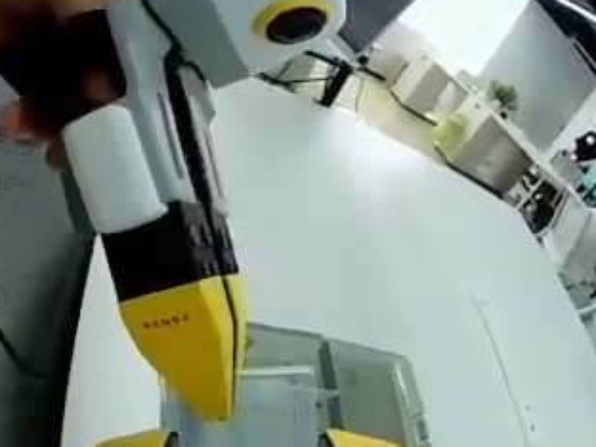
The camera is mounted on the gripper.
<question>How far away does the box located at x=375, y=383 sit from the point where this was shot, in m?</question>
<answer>0.358</answer>
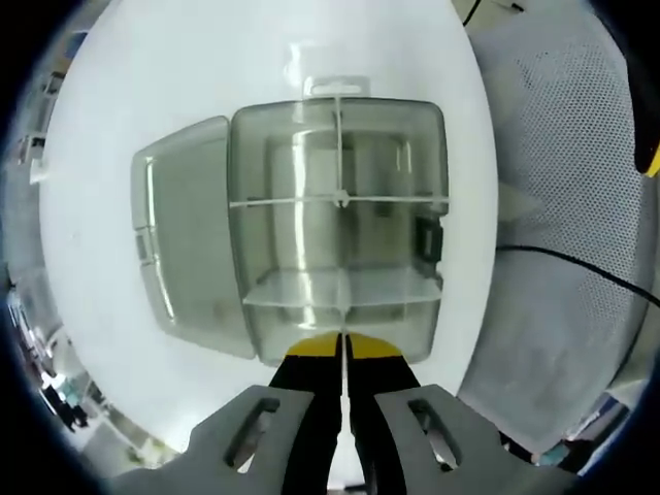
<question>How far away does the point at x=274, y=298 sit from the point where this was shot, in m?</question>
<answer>0.115</answer>
